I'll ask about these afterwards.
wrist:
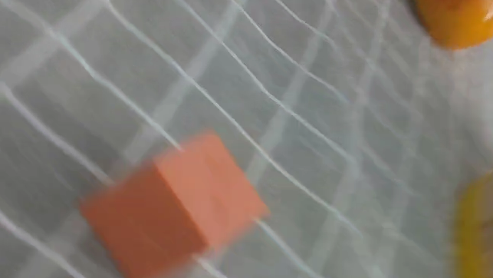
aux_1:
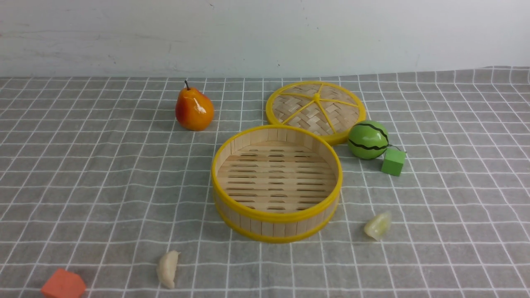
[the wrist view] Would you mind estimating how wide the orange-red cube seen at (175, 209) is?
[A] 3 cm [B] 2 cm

A

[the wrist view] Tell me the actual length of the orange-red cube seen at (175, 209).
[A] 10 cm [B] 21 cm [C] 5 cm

C

